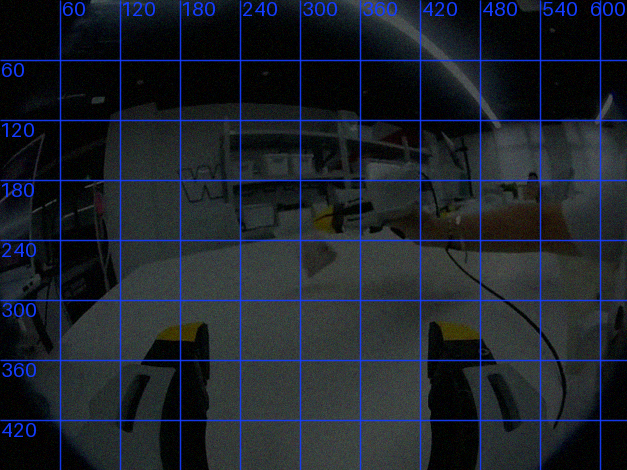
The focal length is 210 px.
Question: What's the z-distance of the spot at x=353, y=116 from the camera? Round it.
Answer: Approximately 9 ft.

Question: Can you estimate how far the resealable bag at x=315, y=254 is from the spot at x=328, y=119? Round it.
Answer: Approximately 11 ft.

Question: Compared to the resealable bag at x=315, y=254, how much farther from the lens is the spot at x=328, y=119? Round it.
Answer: Approximately 9 ft.

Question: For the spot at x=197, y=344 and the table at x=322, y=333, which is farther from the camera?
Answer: The table at x=322, y=333.

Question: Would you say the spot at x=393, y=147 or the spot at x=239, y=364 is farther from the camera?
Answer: The spot at x=393, y=147.

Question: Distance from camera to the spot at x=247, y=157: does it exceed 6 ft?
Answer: Yes.

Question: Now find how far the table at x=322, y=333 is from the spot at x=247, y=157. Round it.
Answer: Approximately 9 ft.

